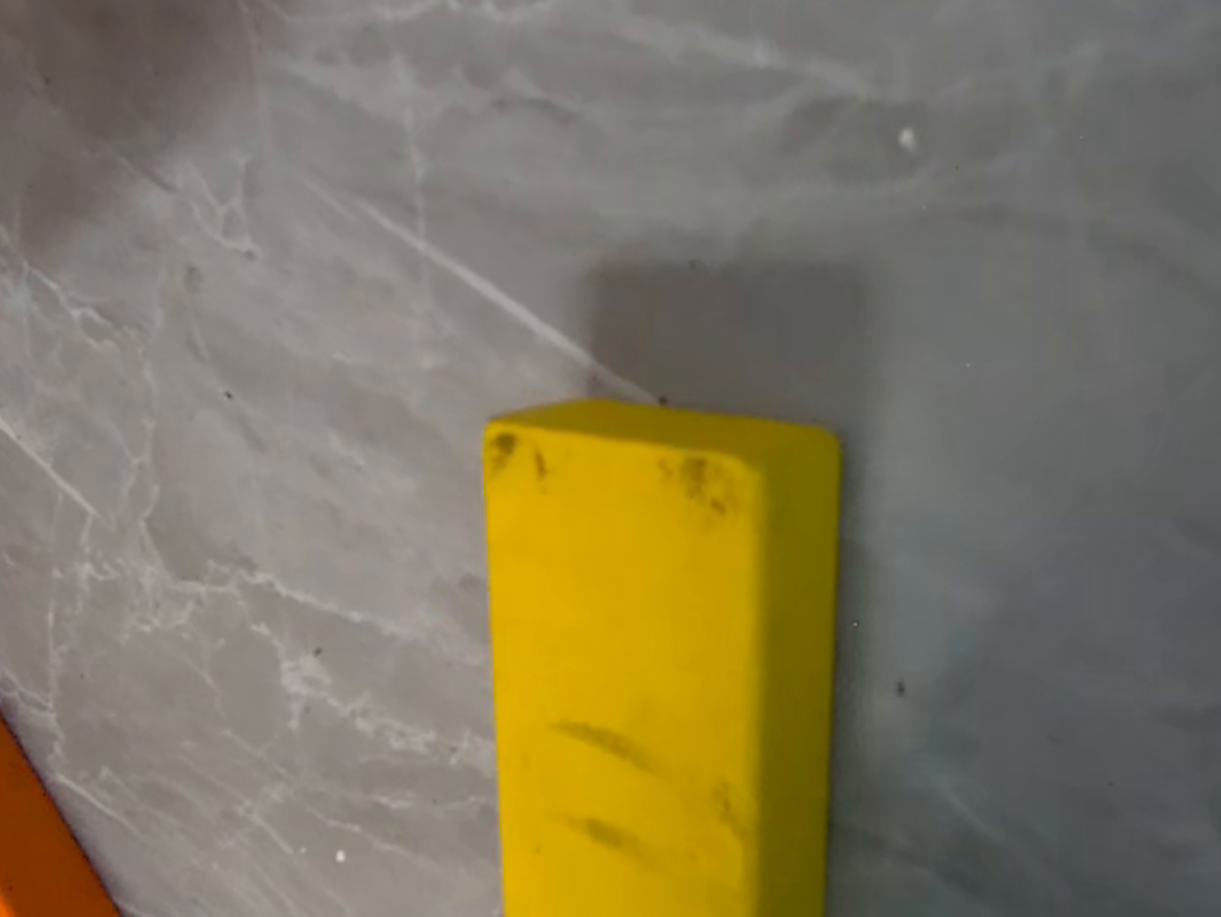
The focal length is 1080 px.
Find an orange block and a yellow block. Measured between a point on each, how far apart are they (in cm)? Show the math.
Orange block: pixel (0, 871), depth ≈ 17.8 cm
Yellow block: pixel (664, 525), depth ≈ 8.7 cm
Difference in the image plane ≈ 12.8 cm
Depth difference = 17.8 - 8.7 = 9.1 cm
Distance = sqrt(difference in the image plane^2 + depth difference^2) = sqrt(12.8^2 + 9.1^2) = 15.7 cm
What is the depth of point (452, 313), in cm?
11.6
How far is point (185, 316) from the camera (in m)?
0.142
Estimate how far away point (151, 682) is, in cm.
16.4
